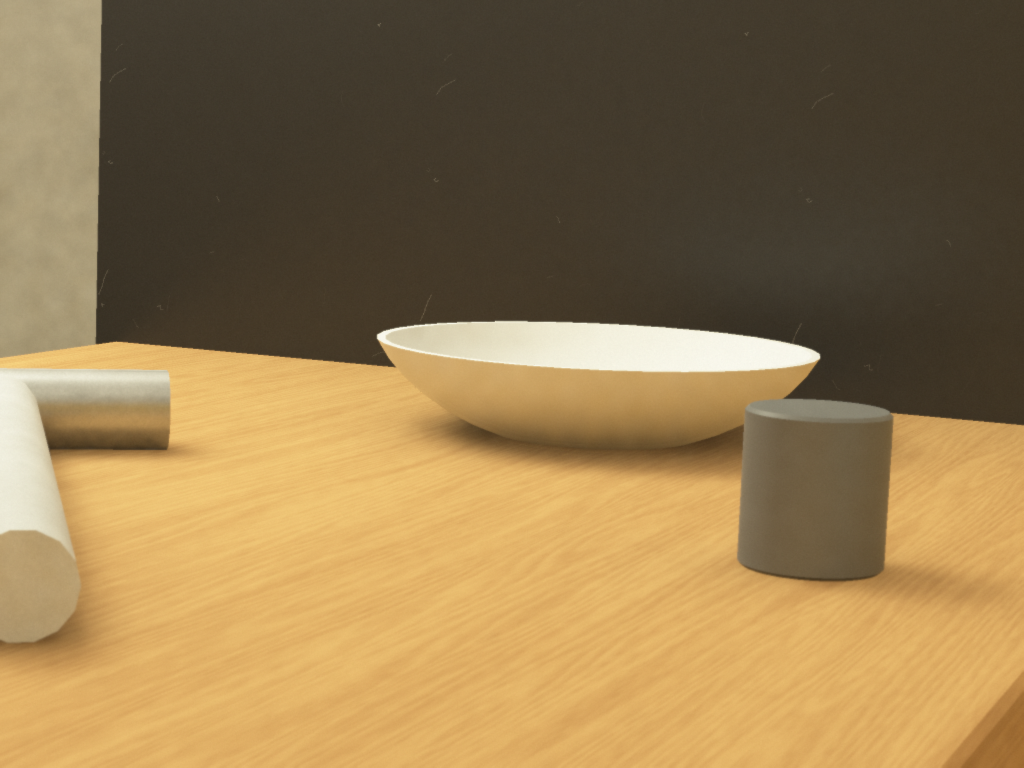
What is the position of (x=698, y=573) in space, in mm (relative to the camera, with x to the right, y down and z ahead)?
(49, 50, 576)

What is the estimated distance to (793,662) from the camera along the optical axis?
48.5cm

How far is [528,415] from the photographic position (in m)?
0.759

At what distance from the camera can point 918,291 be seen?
90.5 cm

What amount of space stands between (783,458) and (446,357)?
209 millimetres

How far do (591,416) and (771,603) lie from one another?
217 millimetres

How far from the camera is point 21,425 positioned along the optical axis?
2.026ft

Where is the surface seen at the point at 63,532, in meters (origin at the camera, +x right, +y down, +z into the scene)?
(-0.100, 0.033, 0.490)

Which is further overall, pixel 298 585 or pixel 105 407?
pixel 105 407

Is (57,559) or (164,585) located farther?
(164,585)

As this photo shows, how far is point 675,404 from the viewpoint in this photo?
2.461 feet

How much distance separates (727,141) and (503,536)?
360 mm

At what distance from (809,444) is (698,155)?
0.387m

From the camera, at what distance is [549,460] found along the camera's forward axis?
2.471 ft

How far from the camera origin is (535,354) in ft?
2.900

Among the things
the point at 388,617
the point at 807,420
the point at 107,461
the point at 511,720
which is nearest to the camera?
the point at 511,720

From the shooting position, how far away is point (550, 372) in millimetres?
739
